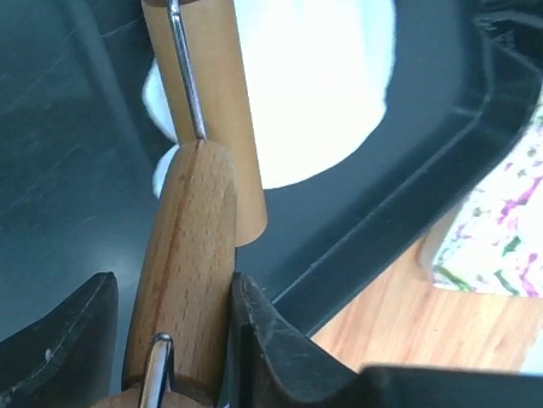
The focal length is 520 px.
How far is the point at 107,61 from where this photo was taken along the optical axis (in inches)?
7.22

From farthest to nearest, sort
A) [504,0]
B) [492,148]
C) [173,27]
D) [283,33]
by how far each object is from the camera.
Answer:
[492,148], [504,0], [283,33], [173,27]

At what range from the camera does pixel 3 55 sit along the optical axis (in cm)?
16.0

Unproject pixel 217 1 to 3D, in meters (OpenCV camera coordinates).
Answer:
(-0.018, -0.064, 0.165)

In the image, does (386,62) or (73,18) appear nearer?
(73,18)

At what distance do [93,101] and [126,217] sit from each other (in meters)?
0.053

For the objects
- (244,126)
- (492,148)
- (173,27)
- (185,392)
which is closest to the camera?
(185,392)

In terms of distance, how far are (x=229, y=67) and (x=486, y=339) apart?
44.5 centimetres

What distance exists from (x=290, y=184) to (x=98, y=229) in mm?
105

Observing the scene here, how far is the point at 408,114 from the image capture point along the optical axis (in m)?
0.308

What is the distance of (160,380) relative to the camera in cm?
8.9

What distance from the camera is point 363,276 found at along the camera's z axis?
31.2 cm

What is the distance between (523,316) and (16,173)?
0.519 meters

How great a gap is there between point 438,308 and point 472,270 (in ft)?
0.126

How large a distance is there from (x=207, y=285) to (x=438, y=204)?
23.2 centimetres

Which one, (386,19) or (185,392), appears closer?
(185,392)

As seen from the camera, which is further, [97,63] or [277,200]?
[277,200]

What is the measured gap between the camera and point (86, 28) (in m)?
0.174

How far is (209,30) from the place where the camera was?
0.166 metres

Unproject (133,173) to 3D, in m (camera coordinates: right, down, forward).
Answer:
(-0.057, -0.013, 0.210)

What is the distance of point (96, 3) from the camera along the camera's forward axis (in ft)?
0.569

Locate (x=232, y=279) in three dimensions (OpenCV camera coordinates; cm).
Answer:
(-1.1, 2.0, 13.6)

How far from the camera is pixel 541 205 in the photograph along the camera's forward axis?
0.451 m
